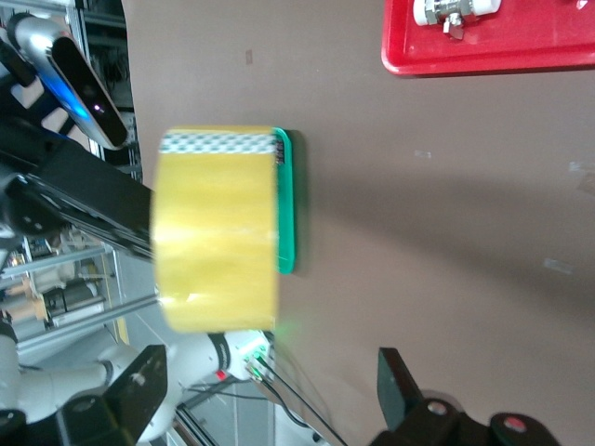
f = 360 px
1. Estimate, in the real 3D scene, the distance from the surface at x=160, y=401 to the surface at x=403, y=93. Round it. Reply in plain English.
It's about 57 centimetres.
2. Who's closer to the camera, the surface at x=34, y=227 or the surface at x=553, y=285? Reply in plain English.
Going with the surface at x=34, y=227.
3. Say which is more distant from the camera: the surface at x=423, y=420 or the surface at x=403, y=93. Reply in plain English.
That's the surface at x=403, y=93.
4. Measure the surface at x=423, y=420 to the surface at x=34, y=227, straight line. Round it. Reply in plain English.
About 24 centimetres.
